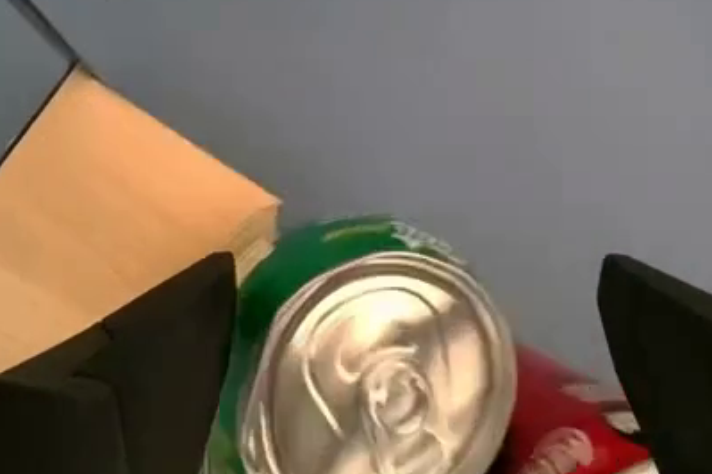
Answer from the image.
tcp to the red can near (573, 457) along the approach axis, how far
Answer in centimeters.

0.6 cm

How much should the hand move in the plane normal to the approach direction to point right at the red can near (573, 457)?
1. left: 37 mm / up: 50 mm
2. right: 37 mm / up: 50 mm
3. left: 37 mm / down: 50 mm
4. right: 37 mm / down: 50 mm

4

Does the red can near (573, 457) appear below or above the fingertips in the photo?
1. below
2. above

1

